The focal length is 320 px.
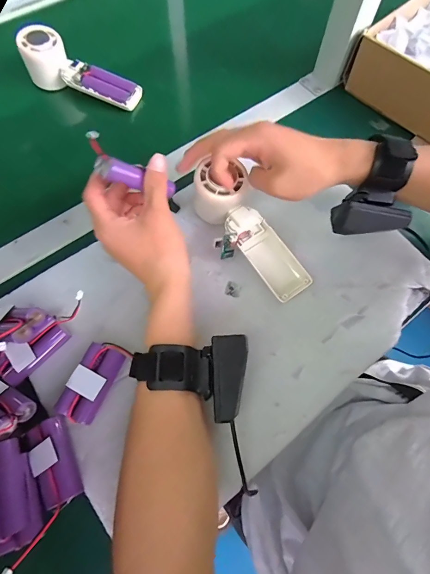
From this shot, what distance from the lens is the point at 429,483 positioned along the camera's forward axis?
22.6cm

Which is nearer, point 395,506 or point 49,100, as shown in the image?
point 395,506

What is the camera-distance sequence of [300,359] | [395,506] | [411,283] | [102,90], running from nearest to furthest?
[395,506] → [300,359] → [411,283] → [102,90]

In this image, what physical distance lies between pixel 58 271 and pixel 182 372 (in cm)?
18.6

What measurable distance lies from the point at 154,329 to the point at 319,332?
0.165 m

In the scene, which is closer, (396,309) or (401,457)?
(401,457)

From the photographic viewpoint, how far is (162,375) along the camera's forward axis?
0.246 meters

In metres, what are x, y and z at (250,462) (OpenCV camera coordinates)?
(0.031, 0.152, 0.278)

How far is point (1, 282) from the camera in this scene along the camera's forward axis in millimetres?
342

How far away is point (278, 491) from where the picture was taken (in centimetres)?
36.7

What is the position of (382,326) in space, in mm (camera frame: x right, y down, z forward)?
(169, 39, 322)

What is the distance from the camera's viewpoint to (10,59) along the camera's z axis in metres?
0.491

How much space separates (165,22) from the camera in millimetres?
667

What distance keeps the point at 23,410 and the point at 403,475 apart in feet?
1.008

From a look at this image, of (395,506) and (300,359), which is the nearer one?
(395,506)

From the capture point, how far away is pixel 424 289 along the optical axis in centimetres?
34.4

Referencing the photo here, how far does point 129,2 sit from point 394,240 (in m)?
0.648

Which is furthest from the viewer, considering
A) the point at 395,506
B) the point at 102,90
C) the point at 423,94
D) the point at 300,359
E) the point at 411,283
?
the point at 102,90

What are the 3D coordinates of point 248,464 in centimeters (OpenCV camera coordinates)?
(2.9, 15.3, 27.7)

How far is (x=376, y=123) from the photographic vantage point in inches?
17.42

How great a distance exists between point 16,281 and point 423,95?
1.706 feet

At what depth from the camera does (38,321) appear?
292 millimetres

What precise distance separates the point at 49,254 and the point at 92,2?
1.664 ft
